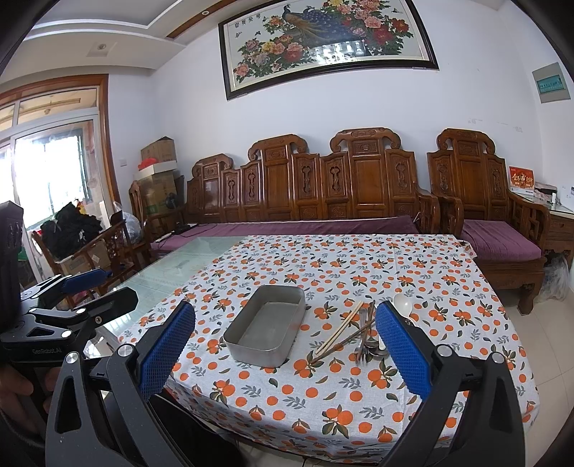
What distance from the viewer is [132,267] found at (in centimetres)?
128.0

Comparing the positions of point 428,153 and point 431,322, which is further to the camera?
point 428,153

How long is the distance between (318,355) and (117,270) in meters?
1.377

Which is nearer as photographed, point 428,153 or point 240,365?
point 240,365

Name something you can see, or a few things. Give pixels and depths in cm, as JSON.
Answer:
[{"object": "white spoon", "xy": [402, 305], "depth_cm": 45.8}, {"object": "cutlery", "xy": [365, 345], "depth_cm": 37.7}, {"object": "pale chopsticks", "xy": [341, 329], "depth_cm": 43.7}, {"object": "tray", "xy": [267, 325], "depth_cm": 48.6}]

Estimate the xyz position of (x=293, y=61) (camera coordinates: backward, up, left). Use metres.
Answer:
(-1.345, 1.464, -0.060)

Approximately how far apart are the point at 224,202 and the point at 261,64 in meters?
1.321

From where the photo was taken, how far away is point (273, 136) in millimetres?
1684

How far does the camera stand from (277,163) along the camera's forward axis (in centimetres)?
170.1

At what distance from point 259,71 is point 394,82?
1107 millimetres

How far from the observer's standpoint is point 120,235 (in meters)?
1.403

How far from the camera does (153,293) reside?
69.0 centimetres

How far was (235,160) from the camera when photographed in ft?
6.221

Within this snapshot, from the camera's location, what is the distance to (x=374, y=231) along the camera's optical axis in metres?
1.249

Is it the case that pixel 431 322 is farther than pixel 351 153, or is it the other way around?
pixel 351 153

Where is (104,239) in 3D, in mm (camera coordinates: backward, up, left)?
(-1041, 19, 1131)

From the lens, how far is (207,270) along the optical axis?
0.821 metres

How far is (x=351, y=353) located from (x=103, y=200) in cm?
264.5
